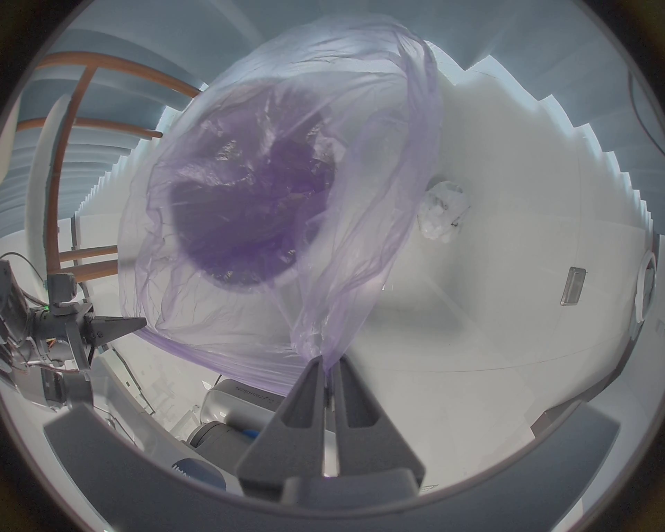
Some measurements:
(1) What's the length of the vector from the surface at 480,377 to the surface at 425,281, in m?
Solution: Measured point to point, the surface at 480,377 and the surface at 425,281 are 0.295 m apart.
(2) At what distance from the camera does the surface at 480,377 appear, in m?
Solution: The distance from the camera to the surface at 480,377 is 0.302 m.
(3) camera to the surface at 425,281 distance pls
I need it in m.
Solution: From the lens, the surface at 425,281 is about 0.295 m away.
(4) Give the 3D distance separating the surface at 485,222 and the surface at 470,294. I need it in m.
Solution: As the crow flies, the surface at 485,222 to the surface at 470,294 is 0.143 m.
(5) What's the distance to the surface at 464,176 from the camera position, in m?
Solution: The estimated depth of the surface at 464,176 from the camera is 0.270 m.
